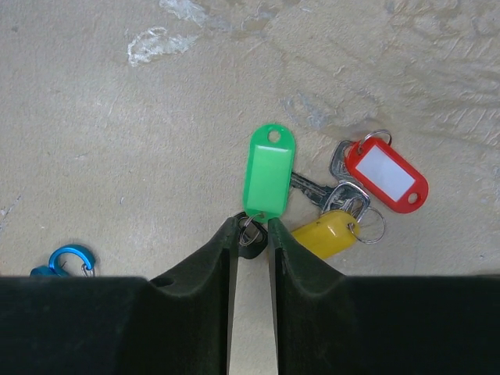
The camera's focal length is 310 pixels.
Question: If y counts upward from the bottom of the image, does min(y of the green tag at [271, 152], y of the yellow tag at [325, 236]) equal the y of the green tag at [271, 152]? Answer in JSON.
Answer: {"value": "no"}

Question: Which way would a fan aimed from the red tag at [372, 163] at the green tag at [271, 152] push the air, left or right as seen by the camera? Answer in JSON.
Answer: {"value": "left"}

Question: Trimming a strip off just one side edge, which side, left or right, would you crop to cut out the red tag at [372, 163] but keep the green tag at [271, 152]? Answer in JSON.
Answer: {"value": "right"}

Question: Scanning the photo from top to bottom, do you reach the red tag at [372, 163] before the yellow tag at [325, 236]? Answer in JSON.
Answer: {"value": "yes"}

